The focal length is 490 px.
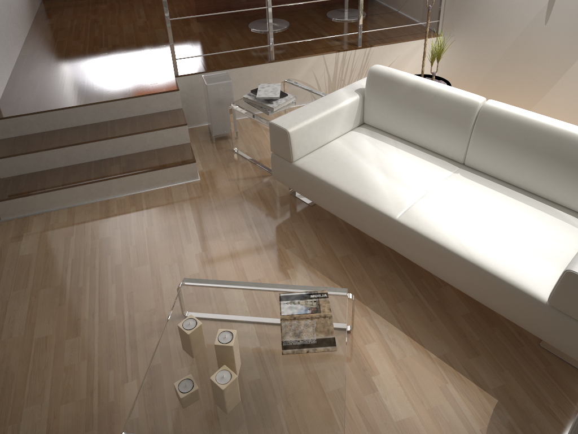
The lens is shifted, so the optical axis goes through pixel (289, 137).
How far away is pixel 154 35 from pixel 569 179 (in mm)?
3573

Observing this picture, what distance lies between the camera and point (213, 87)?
138 inches

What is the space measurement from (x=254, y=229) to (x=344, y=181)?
0.64 meters

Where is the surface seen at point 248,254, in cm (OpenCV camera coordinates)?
(-22, 63, 268)

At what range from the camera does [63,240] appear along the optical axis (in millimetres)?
2830

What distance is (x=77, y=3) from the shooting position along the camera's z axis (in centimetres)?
566

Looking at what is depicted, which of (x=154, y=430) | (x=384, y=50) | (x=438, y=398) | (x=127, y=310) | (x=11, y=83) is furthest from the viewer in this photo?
(x=384, y=50)

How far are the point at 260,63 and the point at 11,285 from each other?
88.1 inches

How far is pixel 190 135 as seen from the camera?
3.82m

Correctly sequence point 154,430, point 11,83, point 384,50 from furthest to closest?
point 384,50, point 11,83, point 154,430

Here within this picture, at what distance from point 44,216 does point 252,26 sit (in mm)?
2492

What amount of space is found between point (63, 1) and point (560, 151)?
543 cm

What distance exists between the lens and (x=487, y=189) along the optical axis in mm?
2443

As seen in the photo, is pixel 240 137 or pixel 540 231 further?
pixel 240 137

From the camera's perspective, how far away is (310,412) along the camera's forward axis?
1661 millimetres

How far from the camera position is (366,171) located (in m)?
2.61

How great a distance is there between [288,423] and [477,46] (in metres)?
3.14

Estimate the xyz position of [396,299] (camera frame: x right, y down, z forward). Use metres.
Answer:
(0.52, 0.78, 2.38)

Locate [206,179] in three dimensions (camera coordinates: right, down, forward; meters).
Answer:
(-0.55, 0.28, 3.30)

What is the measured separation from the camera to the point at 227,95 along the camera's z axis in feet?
11.7

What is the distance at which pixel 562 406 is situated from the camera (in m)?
1.90

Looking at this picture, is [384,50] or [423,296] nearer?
[423,296]

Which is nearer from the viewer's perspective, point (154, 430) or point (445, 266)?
point (154, 430)
